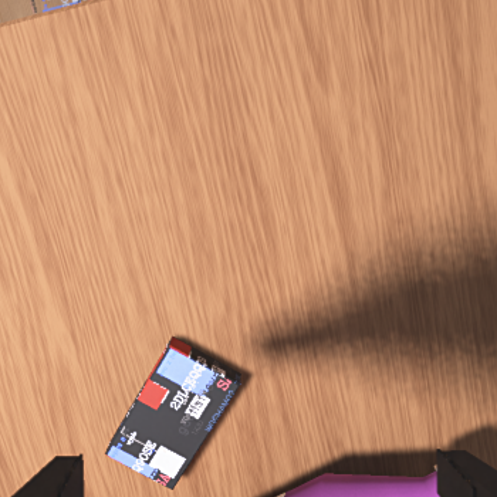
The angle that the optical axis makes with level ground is 76 deg.
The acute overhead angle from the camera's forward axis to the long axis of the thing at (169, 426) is 31 deg.
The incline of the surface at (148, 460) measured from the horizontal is 0 deg.
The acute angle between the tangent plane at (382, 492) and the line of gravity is 5 deg.
